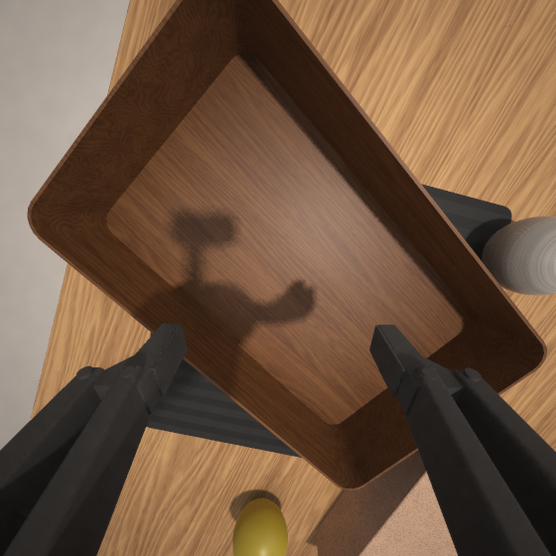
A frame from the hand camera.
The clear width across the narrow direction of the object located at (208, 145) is 0.204 m.
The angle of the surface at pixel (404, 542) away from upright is 90 degrees.
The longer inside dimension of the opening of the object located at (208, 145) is 0.342 m.
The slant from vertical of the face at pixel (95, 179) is 0 degrees.
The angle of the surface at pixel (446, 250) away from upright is 0 degrees.
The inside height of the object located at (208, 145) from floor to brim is 0.067 m.
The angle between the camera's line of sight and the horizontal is 77 degrees.
